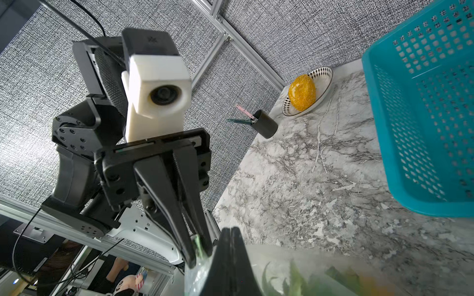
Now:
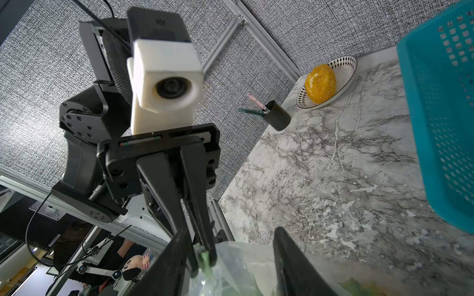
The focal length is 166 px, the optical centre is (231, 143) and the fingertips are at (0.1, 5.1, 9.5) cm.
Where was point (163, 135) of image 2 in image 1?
[156, 141]
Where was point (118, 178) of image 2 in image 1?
[114, 183]
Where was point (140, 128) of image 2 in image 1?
[135, 135]
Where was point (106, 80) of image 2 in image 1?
[98, 93]
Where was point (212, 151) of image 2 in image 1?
[203, 154]
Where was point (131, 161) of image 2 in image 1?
[128, 165]
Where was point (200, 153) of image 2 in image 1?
[192, 155]
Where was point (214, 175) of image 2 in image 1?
[206, 177]
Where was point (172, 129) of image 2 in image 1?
[165, 135]
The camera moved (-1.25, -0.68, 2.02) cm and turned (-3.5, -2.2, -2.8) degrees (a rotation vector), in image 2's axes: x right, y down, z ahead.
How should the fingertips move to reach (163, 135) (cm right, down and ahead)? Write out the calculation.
In image 1: (156, 141)
Lens distortion: small
Without the rotation = (156, 141) rotated by (3.5, 2.2, 2.8) degrees = (164, 127)
Parallax in y = 127 − 135 = -8 px, too small to triangulate
Estimated depth ≈ 14.3 cm
Right of the camera = (x − centre x) × depth / focal length = (163 − 231) × 14.3 / 166 = -5.9 cm
Down from the camera = (y − centre y) × depth / focal length = (135 − 143) × 14.3 / 166 = -0.7 cm
Offset = (right, down, depth) − fingertips = (-5.9, -0.7, 14.3) − (0.1, 5.1, 9.5) = (-6.0, -5.8, 4.8) cm
Would the fingertips close on that exact spot? no
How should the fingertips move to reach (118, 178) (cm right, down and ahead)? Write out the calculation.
In image 1: (114, 183)
Lens distortion: small
Without the rotation = (114, 183) rotated by (3.5, 2.2, 2.8) degrees = (123, 166)
Parallax in y = 166 − 178 = -12 px
Pixels from centre = 166 − 143 = 23 px
Depth = (focal length × move down − pixels from centre × move ahead) / parallax = (166 × (-0.68) − 23 × 2.02) / (-12) = (-112.88 − 46.46) / (-12) = -159.34 / (-12) = 13.3 cm
Right of the camera ≈ -9.1 cm
Down from the camera ≈ 2.6 cm
Offset = (right, down, depth) − fingertips = (-9.1, 2.6, 13.3) − (0.1, 5.1, 9.5) = (-9.2, -2.5, 3.8) cm
Would the fingertips close on that exact spot? no
